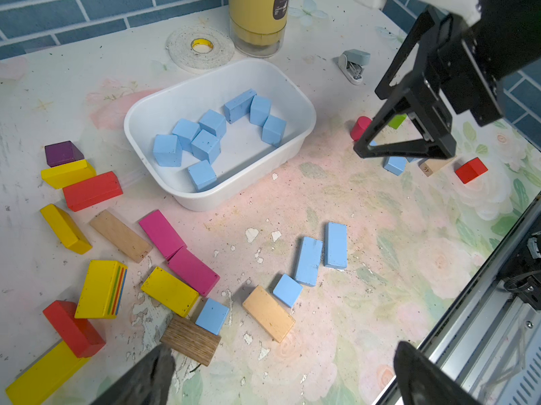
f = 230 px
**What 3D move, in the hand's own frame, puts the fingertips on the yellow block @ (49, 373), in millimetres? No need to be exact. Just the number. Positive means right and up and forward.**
(-231, -143, +72)

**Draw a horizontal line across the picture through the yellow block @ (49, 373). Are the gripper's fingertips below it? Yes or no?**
no

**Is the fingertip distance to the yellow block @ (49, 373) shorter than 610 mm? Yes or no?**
yes

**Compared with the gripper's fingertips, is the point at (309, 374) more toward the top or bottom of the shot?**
bottom

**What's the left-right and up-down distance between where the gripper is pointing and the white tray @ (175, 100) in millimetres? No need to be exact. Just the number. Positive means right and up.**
(-148, +81)

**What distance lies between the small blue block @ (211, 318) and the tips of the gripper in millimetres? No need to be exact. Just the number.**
194

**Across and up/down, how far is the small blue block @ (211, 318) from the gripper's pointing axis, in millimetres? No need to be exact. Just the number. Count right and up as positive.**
(-81, -127)

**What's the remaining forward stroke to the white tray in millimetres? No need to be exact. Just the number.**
289

